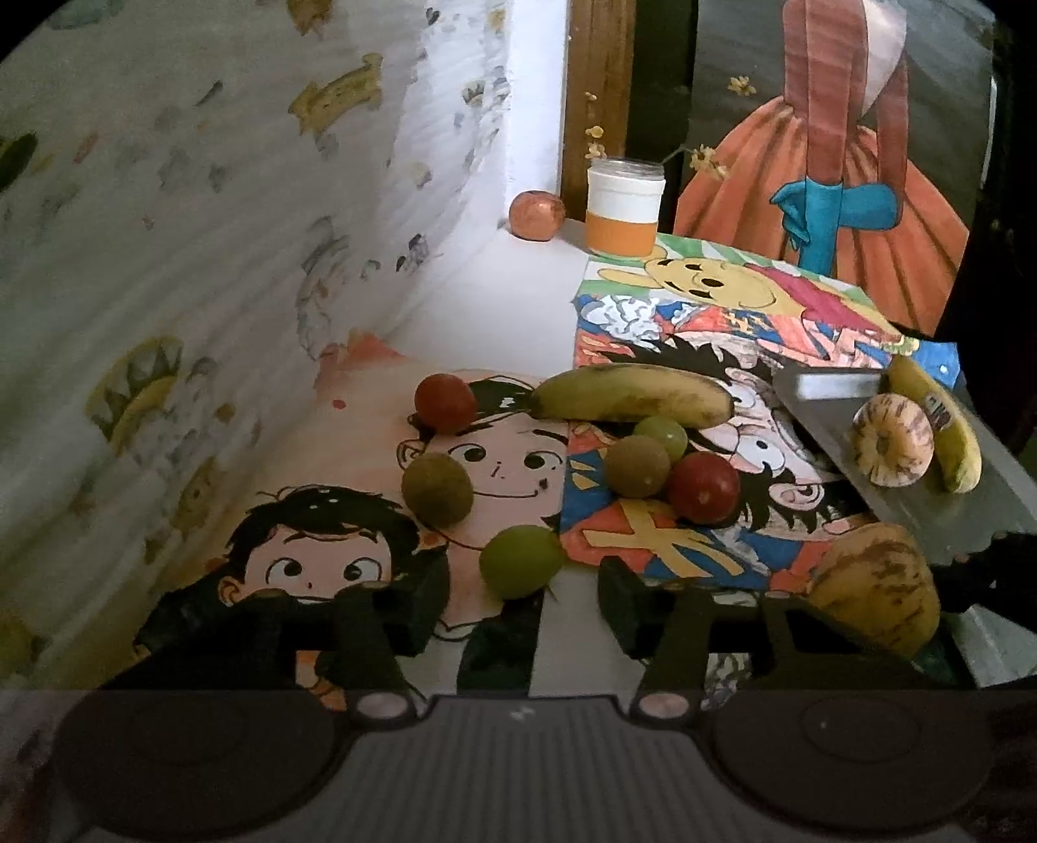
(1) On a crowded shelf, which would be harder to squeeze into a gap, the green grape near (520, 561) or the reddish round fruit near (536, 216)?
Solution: The reddish round fruit
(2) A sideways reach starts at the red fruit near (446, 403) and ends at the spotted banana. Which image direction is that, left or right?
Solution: Right
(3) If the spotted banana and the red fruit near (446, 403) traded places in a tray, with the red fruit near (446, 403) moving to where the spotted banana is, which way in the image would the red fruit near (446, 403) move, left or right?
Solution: Right
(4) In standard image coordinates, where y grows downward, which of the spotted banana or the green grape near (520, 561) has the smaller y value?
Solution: The spotted banana
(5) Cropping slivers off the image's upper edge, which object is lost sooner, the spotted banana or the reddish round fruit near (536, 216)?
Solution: The reddish round fruit
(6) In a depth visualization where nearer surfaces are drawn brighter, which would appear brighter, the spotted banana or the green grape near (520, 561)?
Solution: The green grape
